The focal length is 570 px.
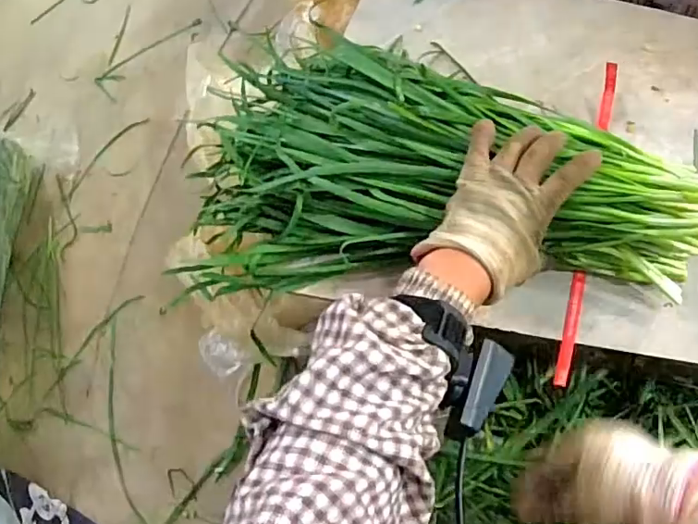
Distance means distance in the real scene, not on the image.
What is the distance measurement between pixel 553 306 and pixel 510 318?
1.58 inches

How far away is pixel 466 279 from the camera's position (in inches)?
15.48

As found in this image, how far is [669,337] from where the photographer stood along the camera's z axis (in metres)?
0.444

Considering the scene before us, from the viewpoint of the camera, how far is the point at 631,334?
0.454 m

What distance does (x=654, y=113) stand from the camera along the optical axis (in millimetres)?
516

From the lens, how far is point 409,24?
0.629 m

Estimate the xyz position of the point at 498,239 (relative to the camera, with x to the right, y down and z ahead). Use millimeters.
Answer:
(107, -17, 400)

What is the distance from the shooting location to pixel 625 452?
323 millimetres

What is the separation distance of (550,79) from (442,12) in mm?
161

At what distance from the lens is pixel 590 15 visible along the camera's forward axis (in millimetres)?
584

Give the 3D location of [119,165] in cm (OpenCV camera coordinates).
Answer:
(-48.7, -20.0, 109.9)

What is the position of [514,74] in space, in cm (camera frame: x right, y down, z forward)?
(16.6, -20.4, 57.1)

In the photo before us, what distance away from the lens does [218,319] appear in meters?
0.729

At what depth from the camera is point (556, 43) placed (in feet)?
1.896
